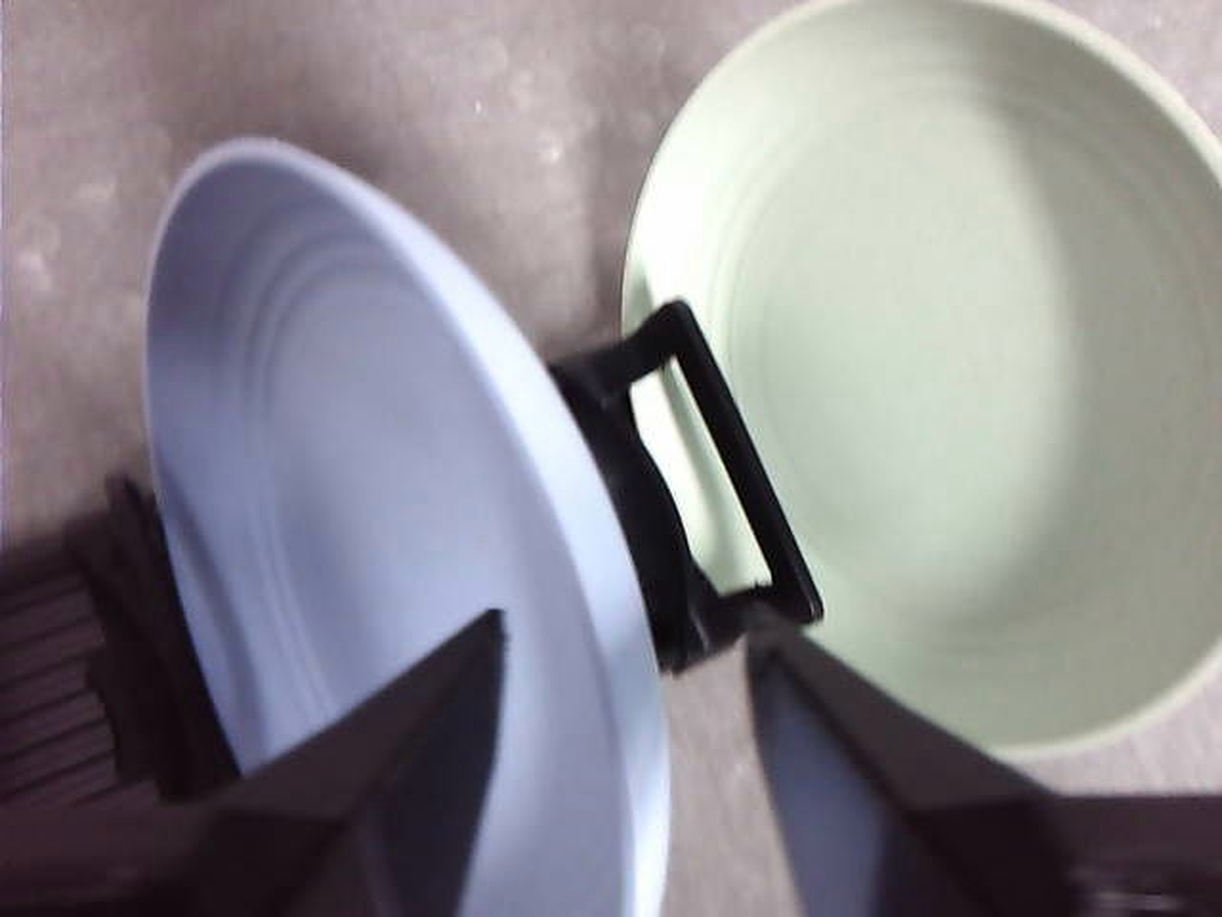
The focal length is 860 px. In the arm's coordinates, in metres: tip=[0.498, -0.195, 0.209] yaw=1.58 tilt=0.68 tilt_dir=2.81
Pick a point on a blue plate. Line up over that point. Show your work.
Blue plate: pixel (365, 518)
Where the gripper would land: (620, 669)
Gap right in the picture: about -0.042 m
Gap up in the picture: about 0.039 m
Picture right, in the arm's axes = (cos(yaw), sin(yaw)) = (cos(1.58), sin(1.58)) = (-0.009, 1.000)
Picture up, in the arm's axes = (-sin(yaw), cos(yaw)) = (-1.000, -0.009)
Move = gap right * picture right + gap up * picture up = -0.042 * (-0.009, 1.000) + 0.039 * (-1.000, -0.009) = (-0.039, -0.042) m
New position = tip + move = (0.498, -0.195) + (-0.039, -0.042) = (0.459, -0.237) m
Distance to move = sqrt((-0.039)^2 + (-0.042)^2) = 0.057 m
Lined up before moving (within 0.02 m)? 0.057 >= 0.02, so no
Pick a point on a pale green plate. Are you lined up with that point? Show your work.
Pale green plate: pixel (917, 365)
Where the gripper would land: (620, 669)
Gap right in the picture: about 0.105 m
Gap up in the picture: about 0.086 m
Picture right, in the arm's axes = (cos(yaw), sin(yaw)) = (cos(1.58), sin(1.58)) = (-0.009, 1.000)
Picture up, in the arm's axes = (-sin(yaw), cos(yaw)) = (-1.000, -0.009)
Move = gap right * picture right + gap up * picture up = 0.105 * (-0.009, 1.000) + 0.086 * (-1.000, -0.009) = (-0.087, 0.104) m
New position = tip + move = (0.498, -0.195) + (-0.087, 0.104) = (0.411, -0.091) m
Distance to move = sqrt((-0.087)^2 + 0.104^2) = 0.136 m
Lined up (within 0.02 m)? 0.136 >= 0.02, so no
